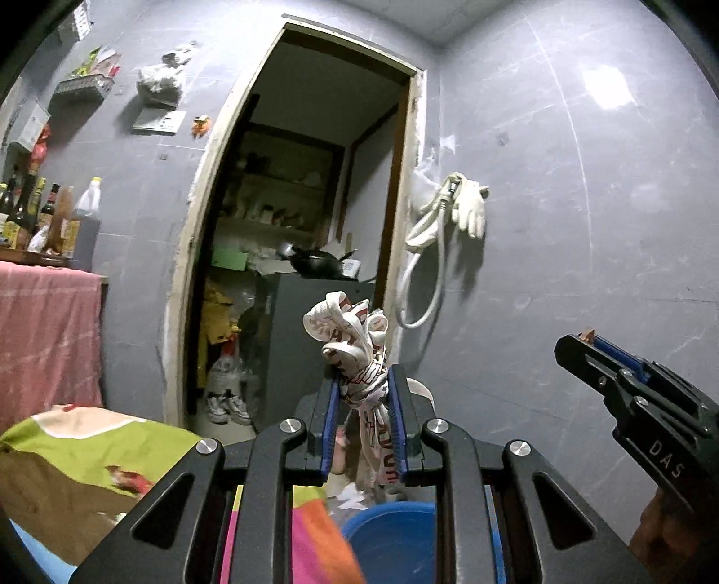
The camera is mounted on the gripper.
How far from the camera would you say the surface at 264,342 is? Answer: 118.4 centimeters from the camera.
does the surface at 373,102 sit closer to the lens than the surface at 159,427 does Answer: no
Check if the surface at 417,399 is closer to camera than the surface at 490,369. Answer: yes
Camera distance of the surface at 545,189? Answer: It's 57.8 centimeters away.
Say the depth of the surface at 553,116. Answer: About 51.9 centimeters.
